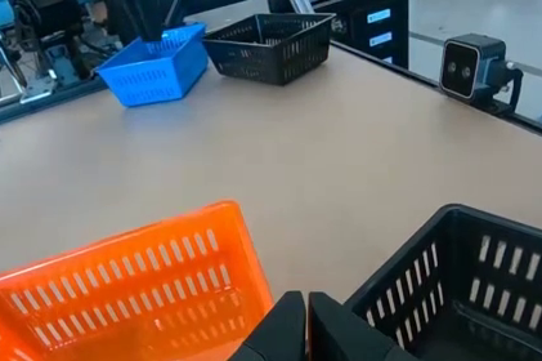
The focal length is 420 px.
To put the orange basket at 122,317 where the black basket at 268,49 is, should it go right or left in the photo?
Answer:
right
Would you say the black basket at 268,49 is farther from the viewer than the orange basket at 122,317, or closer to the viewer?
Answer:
farther
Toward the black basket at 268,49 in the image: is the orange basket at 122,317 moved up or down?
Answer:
up
